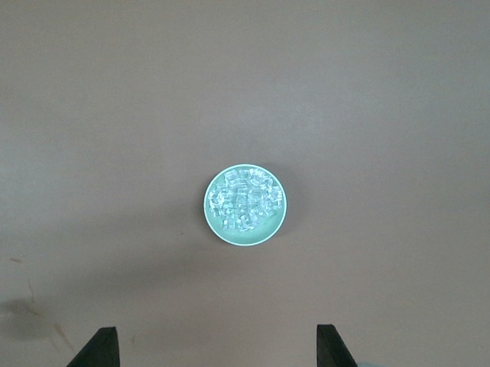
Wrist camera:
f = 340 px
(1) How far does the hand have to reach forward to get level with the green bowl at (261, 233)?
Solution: 39.6 centimetres
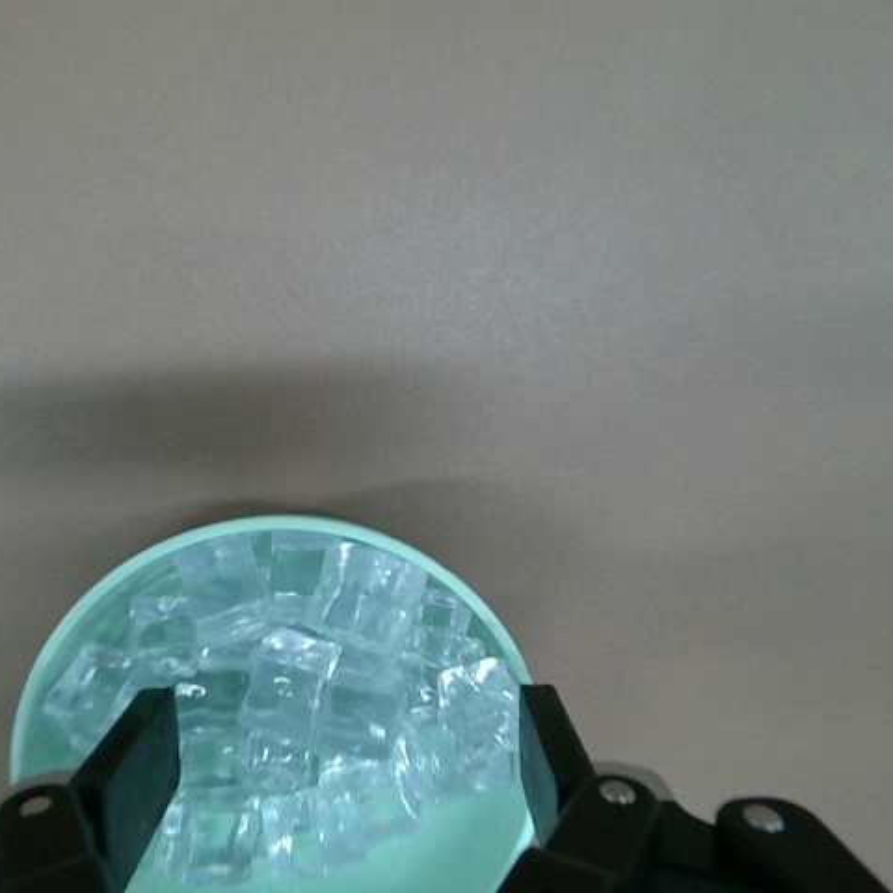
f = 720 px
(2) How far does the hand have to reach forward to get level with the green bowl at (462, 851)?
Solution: 2.4 centimetres
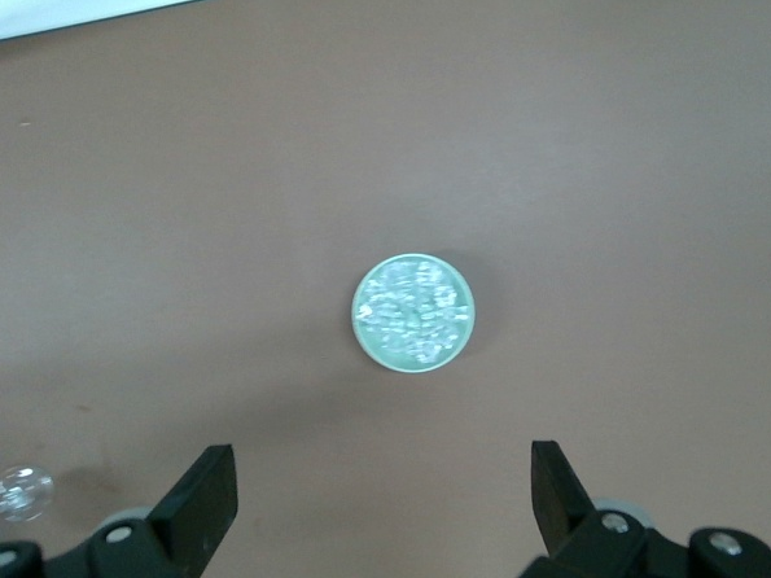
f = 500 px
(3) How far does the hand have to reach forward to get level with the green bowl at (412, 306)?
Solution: 41.3 centimetres
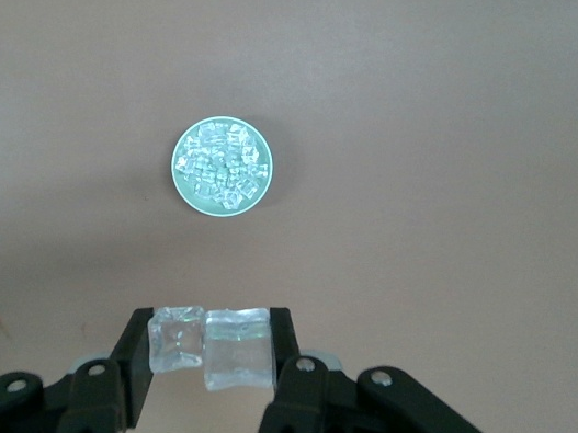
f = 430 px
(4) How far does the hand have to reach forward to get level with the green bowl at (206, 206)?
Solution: 41.4 centimetres
